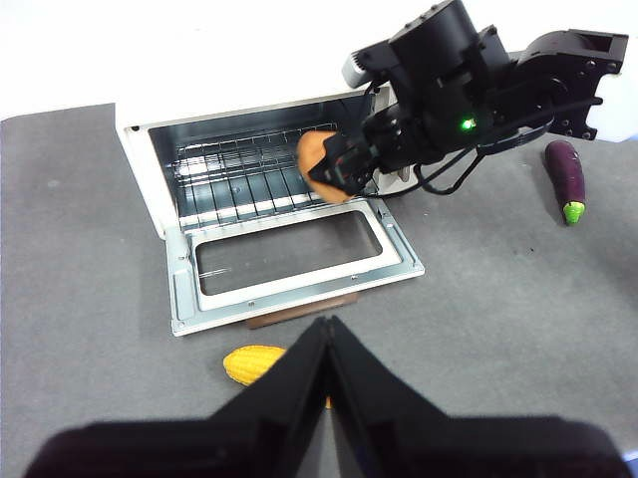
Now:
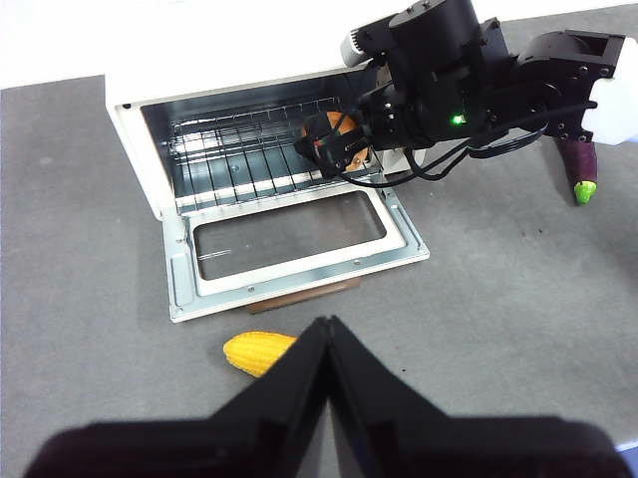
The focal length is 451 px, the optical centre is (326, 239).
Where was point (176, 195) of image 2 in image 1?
[180, 215]
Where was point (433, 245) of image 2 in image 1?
[428, 263]
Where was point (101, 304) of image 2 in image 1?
[103, 320]
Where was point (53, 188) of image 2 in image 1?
[59, 209]
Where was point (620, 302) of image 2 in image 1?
[611, 317]
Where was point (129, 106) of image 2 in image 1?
[137, 128]
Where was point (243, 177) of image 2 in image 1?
[245, 198]
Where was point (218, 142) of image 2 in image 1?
[221, 166]
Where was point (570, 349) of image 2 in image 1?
[564, 362]
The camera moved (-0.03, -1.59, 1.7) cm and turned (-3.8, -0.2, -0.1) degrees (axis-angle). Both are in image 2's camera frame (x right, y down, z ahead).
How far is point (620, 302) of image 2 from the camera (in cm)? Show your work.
Same point in image 1: (611, 317)
Lens distortion: small
With the camera's turn undone = (611, 317) rotated by (3.8, 0.2, 0.1) degrees = (610, 287)
Disparity in y = 287 - 302 = -15 px
Pixels from centre = 287 - 239 = 48 px
Depth = (focal length * move down - pixels from centre * move ahead) / disparity = (451 * (-1.59) - 48 * 1.7) / (-15) = (-717.09 - 81.6) / (-15) = -798.69 / (-15) = 53.2 cm
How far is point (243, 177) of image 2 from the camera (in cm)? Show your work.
Same point in image 1: (245, 198)
Lens distortion: small
With the camera's turn undone = (245, 198) rotated by (3.8, 0.2, 0.1) degrees = (246, 168)
Disparity in y = 168 - 177 = -9 px, too small to triangulate
Depth ~ 60.2 cm
